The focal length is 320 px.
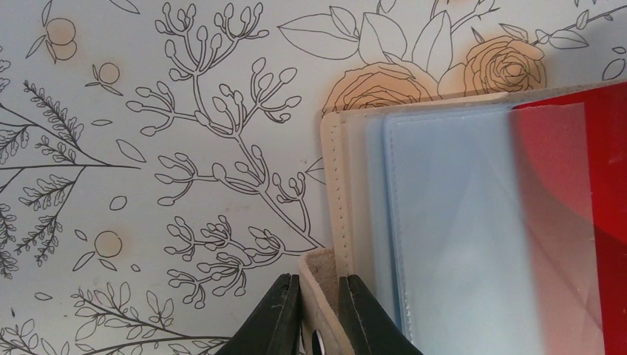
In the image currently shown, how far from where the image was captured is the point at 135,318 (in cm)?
10.3

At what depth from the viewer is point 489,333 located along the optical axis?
93 mm

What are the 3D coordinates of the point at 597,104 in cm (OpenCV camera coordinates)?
(8.6, -2.2, 9.6)

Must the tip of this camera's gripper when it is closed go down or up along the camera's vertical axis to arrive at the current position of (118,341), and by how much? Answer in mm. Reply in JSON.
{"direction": "down", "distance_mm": 19}

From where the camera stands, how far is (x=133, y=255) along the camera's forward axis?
10.3 centimetres

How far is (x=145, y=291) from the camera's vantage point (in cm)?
10.3

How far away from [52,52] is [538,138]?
15.4 centimetres

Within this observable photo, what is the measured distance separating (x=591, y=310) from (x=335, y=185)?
0.09 m

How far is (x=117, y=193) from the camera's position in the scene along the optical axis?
10.3cm

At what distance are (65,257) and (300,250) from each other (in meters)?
0.08

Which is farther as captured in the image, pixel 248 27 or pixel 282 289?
pixel 248 27

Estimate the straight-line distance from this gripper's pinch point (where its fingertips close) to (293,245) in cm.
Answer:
1.7

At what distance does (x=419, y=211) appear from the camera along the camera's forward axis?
9.3 cm

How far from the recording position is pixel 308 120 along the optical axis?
10.1 cm

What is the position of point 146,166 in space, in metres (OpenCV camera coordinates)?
(-0.054, -0.003, 0.102)

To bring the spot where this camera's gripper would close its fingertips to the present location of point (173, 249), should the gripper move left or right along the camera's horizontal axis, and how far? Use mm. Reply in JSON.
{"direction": "left", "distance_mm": 47}

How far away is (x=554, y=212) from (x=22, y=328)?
17.2cm

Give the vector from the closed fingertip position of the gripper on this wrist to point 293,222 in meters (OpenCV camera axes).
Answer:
(-0.009, -0.020, 0.007)

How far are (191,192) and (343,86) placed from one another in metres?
0.06

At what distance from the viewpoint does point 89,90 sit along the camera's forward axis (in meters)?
0.10

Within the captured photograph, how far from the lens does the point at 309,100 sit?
101mm

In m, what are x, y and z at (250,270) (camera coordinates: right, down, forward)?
(-0.021, 0.030, 0.102)

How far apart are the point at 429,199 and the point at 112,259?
102 millimetres

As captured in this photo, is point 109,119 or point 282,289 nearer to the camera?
point 282,289

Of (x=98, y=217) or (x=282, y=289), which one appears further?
(x=98, y=217)
